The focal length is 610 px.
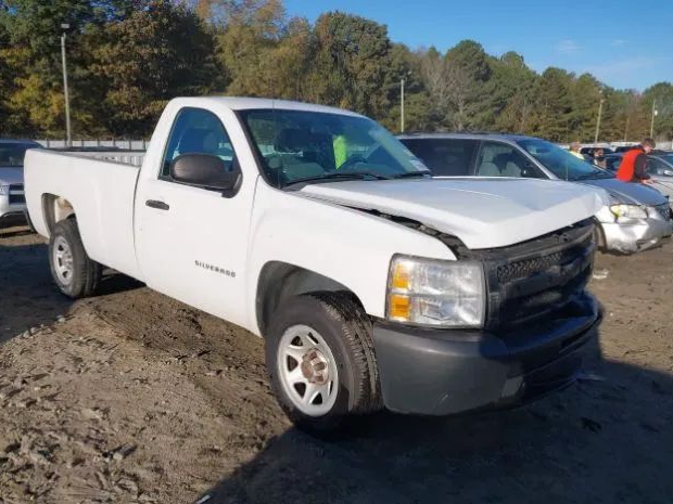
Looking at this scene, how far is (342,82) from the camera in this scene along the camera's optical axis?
62.4 meters

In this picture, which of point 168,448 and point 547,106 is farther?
point 547,106

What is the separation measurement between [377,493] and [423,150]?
6201 millimetres

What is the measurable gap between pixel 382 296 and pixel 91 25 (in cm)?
4825

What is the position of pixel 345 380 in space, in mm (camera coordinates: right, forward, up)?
(47, 3104, -653)

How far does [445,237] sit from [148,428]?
1.99 meters

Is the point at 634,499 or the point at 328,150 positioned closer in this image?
the point at 634,499

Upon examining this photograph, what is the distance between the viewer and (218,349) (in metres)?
4.78

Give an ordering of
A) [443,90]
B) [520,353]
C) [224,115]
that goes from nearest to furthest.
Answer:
[520,353] → [224,115] → [443,90]

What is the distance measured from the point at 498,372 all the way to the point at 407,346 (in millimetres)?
434

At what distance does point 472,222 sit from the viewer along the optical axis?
2.95 metres

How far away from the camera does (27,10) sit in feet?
150

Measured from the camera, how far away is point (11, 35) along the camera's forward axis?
45530 mm

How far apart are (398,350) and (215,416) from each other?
1.38 meters

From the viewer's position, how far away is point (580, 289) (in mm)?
3654

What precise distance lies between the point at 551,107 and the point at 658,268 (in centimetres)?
7674

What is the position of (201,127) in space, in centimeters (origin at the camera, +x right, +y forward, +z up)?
(-97, 441, 90)

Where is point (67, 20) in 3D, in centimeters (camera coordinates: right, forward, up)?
(-1985, 4530, 1717)

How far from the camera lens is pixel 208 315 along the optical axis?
5.56m

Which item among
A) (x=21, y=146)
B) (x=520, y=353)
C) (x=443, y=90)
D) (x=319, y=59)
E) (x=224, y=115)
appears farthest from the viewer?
(x=443, y=90)

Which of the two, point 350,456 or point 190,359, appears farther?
point 190,359

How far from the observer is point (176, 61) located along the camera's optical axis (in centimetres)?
4984

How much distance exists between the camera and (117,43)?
4542 centimetres
